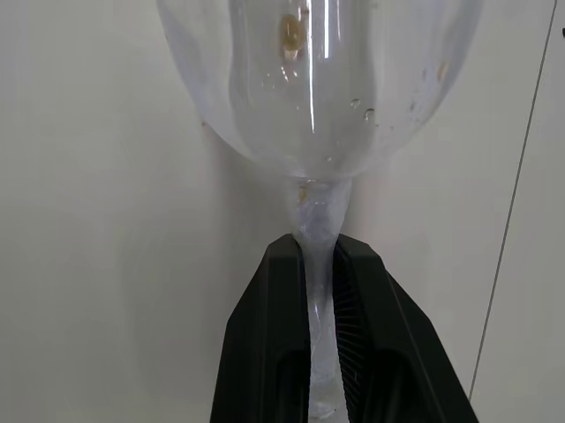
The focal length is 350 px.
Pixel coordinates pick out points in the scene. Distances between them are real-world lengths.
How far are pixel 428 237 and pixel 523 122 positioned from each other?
0.064m

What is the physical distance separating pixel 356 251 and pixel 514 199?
12.4cm

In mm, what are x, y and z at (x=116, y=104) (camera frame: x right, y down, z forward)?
(-48, -32, 102)

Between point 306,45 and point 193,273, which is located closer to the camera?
point 306,45

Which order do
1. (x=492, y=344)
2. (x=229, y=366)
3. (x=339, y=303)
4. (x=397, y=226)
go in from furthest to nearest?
(x=492, y=344) > (x=397, y=226) > (x=339, y=303) > (x=229, y=366)

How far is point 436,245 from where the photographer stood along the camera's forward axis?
151mm

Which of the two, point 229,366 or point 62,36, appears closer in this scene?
point 229,366

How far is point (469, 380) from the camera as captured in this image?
0.617 feet

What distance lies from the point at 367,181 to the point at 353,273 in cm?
6.3

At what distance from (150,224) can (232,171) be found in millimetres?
33

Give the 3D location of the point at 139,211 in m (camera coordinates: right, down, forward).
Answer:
(-0.046, 0.000, 0.115)

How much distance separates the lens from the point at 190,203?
0.118 m

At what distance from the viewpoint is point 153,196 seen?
0.376ft

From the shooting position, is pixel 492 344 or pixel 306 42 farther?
pixel 492 344

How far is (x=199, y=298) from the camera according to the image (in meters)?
0.128

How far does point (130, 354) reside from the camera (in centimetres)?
12.6

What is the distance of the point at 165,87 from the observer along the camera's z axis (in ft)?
0.339

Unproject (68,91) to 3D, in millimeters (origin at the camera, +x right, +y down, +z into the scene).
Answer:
(-60, -35, 98)

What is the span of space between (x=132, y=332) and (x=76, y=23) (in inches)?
3.96

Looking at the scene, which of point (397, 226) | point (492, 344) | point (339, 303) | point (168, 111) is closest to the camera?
point (339, 303)

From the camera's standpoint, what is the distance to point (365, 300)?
0.067m

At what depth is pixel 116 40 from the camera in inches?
3.84

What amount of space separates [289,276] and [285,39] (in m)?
0.063
